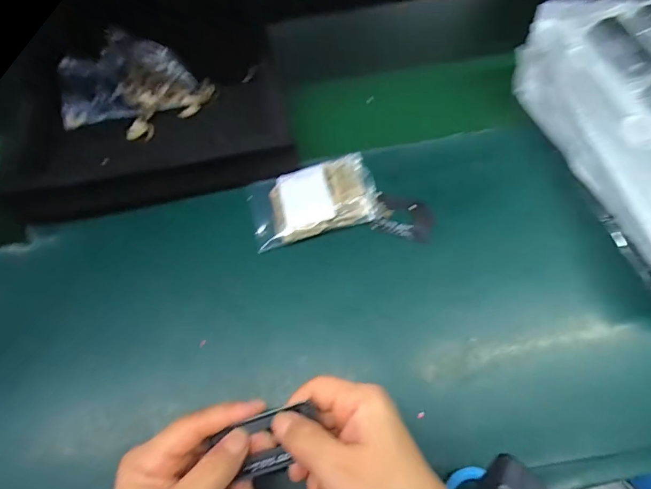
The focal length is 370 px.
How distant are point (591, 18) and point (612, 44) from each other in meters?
0.039

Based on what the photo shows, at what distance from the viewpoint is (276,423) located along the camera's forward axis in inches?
9.89

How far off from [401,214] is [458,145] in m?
0.106

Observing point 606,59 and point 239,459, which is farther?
point 606,59

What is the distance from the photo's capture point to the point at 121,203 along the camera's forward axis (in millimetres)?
423

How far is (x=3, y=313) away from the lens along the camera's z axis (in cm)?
43.8

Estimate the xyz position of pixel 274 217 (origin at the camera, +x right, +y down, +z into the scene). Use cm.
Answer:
(-5.4, -2.8, 39.5)

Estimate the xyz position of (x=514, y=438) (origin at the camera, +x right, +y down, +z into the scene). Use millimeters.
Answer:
(158, 162, 312)

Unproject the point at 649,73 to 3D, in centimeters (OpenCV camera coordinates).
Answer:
(31.2, -16.5, 36.1)

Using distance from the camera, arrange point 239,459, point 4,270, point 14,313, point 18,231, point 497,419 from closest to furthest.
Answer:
1. point 239,459
2. point 497,419
3. point 4,270
4. point 18,231
5. point 14,313

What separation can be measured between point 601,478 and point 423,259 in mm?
229

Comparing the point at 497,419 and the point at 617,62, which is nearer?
the point at 497,419

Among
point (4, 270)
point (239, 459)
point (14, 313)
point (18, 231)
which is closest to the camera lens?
point (239, 459)

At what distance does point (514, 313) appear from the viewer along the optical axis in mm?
392

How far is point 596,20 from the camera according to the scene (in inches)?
15.32

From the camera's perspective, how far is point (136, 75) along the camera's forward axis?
1.442 feet

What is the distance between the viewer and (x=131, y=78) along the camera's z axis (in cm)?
43.5

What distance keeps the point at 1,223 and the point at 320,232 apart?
30.4cm

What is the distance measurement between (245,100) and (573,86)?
361 millimetres

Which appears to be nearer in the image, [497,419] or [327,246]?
[497,419]

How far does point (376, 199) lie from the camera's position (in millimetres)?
395

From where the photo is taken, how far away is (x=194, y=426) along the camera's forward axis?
0.242 metres

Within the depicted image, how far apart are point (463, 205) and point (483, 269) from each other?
7.2 cm
